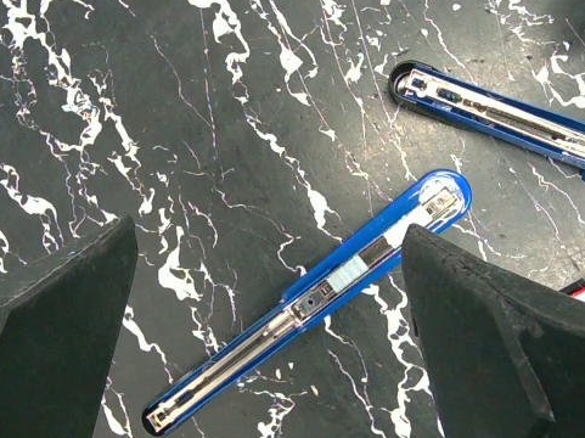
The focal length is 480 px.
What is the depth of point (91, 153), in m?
0.392
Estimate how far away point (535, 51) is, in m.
0.317
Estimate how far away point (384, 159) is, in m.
0.339
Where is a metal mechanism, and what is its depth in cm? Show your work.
Pixel: (439, 201)
Edges: (143, 422), (463, 181)
Apparent size = sqrt((463 - 143)**2 + (422 - 181)**2) = 401 px
Physical size ~ 28.4 cm
Distance = focal length * physical size / apparent size = 480 * 28.4 / 401 = 34.0 cm
